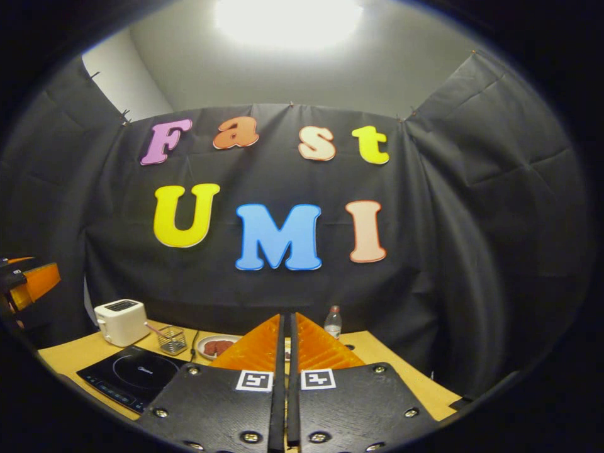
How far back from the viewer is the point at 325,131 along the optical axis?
93.9cm

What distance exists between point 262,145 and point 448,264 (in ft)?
3.42

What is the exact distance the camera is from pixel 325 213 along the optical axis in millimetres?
856

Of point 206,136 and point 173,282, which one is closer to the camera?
point 173,282

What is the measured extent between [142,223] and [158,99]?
2.12 m

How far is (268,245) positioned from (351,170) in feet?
1.80

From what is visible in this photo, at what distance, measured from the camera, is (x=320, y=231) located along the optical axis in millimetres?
841

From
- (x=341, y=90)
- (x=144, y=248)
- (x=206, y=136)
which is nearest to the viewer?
(x=144, y=248)

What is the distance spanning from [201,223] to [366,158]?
2.803 ft

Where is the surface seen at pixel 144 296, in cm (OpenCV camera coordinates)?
(-73.8, 37.7, 68.6)

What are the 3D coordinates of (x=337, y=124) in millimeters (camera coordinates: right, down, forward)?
(203, -627, 960)

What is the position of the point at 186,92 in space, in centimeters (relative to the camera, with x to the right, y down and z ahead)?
(-133.0, -185.6, 161.3)

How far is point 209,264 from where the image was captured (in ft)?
2.52

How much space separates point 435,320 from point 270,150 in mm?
1224

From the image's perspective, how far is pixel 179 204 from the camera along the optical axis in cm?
79.8

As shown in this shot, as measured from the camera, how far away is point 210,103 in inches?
75.16

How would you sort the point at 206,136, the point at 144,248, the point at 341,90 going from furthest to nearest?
the point at 341,90, the point at 206,136, the point at 144,248

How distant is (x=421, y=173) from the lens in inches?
34.07

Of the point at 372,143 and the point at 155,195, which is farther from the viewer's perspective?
the point at 372,143

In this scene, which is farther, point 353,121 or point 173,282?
point 353,121

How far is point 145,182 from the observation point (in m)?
0.76

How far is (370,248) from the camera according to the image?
846 mm

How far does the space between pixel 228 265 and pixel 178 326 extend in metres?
0.43
